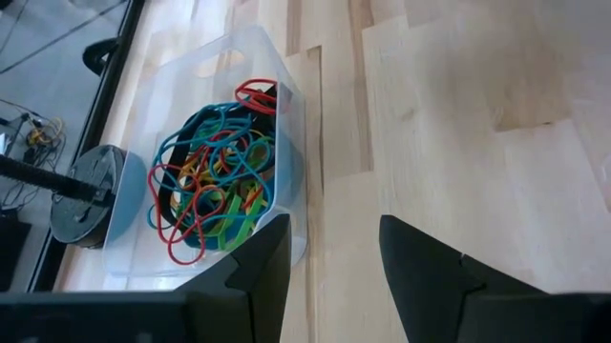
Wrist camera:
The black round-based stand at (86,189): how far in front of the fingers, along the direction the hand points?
Approximately 23.8 cm
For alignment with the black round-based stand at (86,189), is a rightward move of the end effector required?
Nope
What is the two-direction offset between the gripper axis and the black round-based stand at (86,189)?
Left: 27.4 cm; down: 8.5 cm
